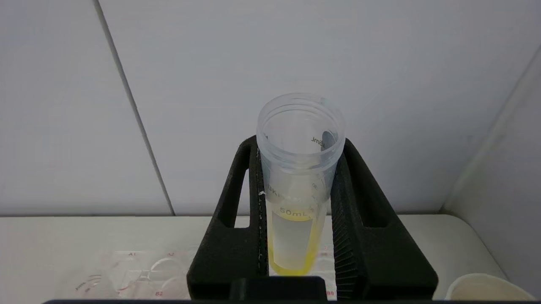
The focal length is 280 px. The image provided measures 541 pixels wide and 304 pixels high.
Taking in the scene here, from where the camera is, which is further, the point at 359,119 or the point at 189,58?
the point at 359,119

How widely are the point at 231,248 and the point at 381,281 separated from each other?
0.128 ft

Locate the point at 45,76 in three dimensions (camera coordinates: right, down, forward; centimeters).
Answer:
(-22.2, -7.7, 26.6)

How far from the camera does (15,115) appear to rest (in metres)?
0.293

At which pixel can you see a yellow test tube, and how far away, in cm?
(298,189), 10.7 cm

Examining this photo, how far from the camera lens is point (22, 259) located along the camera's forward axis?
0.336 m

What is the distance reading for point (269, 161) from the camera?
10.4 centimetres

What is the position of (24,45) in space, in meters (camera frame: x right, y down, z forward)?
(-0.225, -0.099, 0.248)

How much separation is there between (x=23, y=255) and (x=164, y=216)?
16.7 cm

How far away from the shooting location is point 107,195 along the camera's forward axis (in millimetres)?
375

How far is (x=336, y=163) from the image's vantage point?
4.15 inches

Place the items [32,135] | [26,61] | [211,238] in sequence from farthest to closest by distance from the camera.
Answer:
[32,135] > [26,61] > [211,238]

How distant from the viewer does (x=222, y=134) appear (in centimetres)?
31.3

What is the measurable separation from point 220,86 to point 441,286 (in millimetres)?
330

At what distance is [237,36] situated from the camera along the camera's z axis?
0.245 metres

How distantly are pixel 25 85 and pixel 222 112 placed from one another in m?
0.194

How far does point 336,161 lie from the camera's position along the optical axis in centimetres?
10.5

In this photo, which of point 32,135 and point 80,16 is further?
point 32,135
